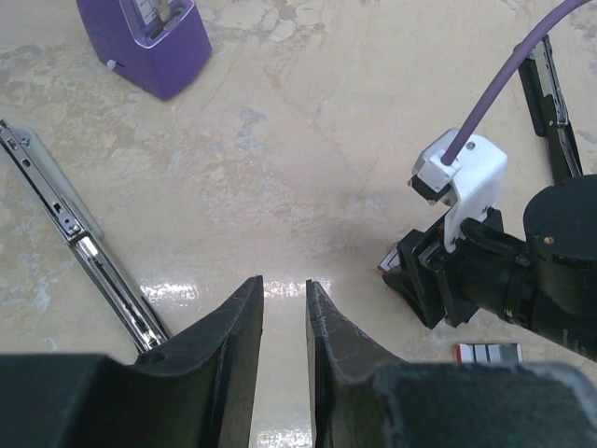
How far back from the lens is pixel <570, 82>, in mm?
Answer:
That's 524 millimetres.
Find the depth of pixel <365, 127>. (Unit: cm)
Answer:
44.5 centimetres, roughly.
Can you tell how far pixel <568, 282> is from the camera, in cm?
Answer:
Roughly 18.3 centimetres from the viewpoint.
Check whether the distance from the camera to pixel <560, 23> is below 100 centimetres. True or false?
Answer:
true
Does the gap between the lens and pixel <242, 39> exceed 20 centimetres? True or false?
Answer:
true
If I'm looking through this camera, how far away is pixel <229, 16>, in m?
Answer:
The depth is 0.463 metres.
